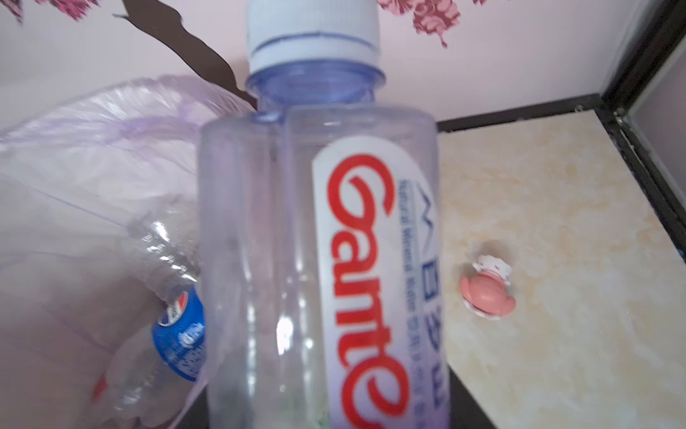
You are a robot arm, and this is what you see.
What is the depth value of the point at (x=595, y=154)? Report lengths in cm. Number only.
44.9
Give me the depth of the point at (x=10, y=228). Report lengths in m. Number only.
0.258
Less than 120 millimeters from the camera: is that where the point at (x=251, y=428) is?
yes
